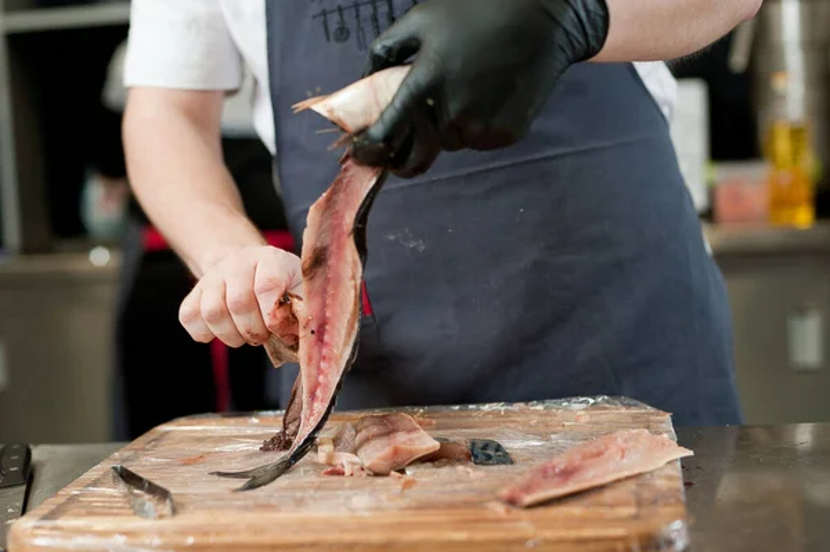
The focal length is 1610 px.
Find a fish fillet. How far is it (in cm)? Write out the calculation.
Position in the image: (327, 278)
Edge pixels: (269, 482), (372, 75)
Span in pixels = sqrt((372 - 269)^2 + (482 - 75)^2) = 420 px
True span ≈ 34.0 cm
Distance = focal length * true span / span in pixels = 1610 * 34.0 / 420 = 130.3 cm
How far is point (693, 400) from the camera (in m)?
1.579
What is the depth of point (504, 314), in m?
1.552
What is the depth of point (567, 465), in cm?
119.6
